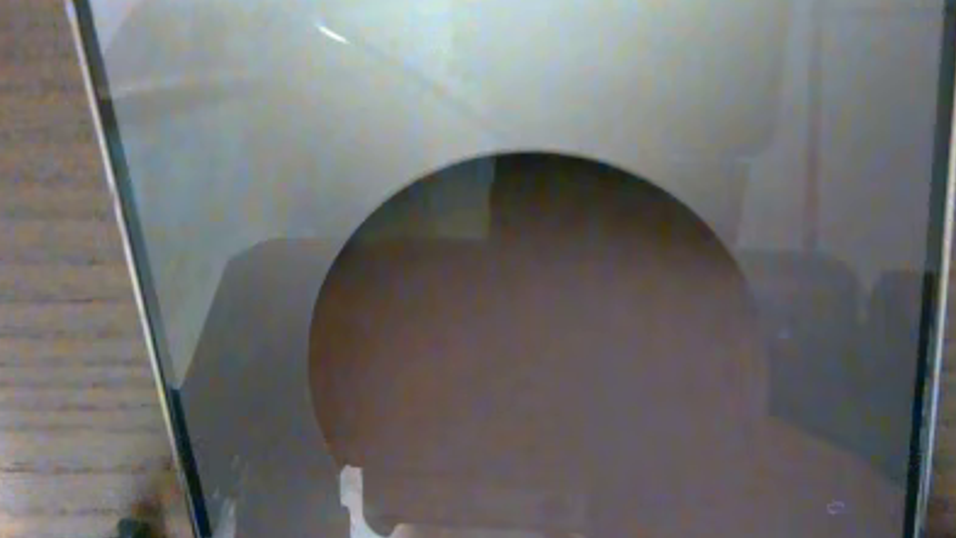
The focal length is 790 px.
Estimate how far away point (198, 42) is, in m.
0.071
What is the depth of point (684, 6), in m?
0.067
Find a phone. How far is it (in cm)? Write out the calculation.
Pixel: (529, 113)
Endpoints: (142, 307), (942, 307)
Size in pixels = 942 - 142 = 800 px
True size ≈ 7.8 cm
Distance = focal length · true size / size in pixels = 790 · 7.8 / 800 = 7.7 cm
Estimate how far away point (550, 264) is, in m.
0.075
